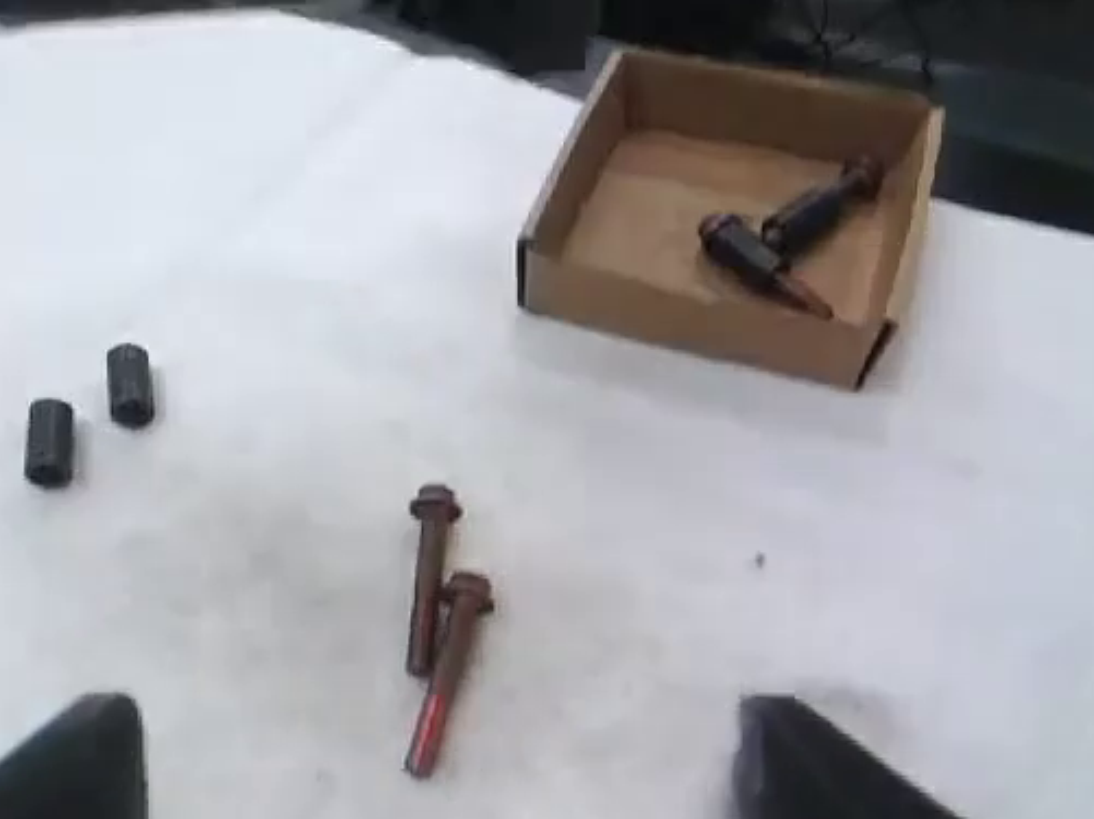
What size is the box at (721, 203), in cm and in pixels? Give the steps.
True size ≈ 15.7 cm
Edges: (554, 165), (918, 249)
Size in pixels = √((918 − 554)² + (249 − 165)²) = 374 px
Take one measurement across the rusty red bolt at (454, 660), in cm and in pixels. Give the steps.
True size ≈ 7.1 cm
Edges: (428, 776), (474, 576)
Size in pixels = √((474 − 428)² + (776 − 576)²) = 205 px
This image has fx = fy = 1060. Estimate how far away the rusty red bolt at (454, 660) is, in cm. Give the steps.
Depth = focal length × true size ÷ size in pixels = 1060 × 7.1 ÷ 205 = 36.7 cm
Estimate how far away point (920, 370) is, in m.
0.452
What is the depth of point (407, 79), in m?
0.590
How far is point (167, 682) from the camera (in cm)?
37.5
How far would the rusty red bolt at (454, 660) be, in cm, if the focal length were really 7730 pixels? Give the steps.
Depth = focal length × true size ÷ size in pixels = 7730 × 7.1 ÷ 205 = 267.7 cm
